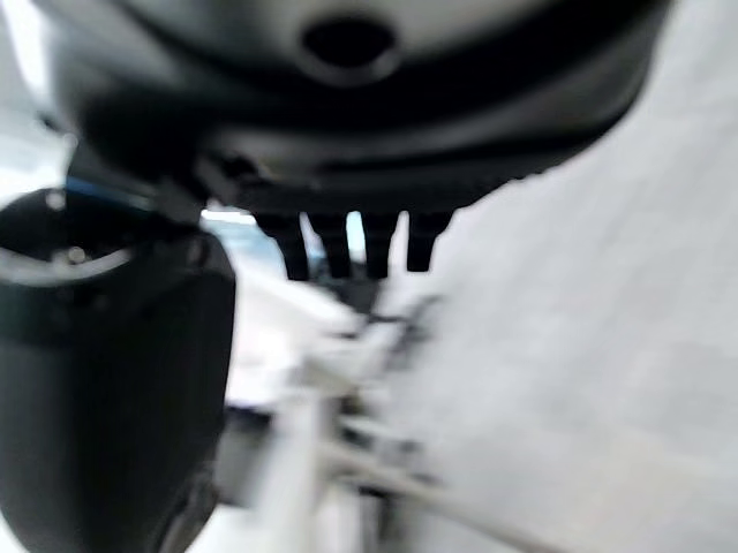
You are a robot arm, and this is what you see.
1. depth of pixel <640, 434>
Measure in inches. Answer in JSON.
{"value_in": 33.8}
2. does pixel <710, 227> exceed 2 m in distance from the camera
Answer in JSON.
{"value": false}
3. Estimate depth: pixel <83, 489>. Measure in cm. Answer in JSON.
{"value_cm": 6.0}
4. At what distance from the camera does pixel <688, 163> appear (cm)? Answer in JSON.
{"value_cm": 101.1}
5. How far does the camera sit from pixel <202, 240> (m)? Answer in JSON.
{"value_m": 0.068}
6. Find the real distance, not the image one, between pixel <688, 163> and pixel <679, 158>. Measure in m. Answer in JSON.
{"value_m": 0.048}
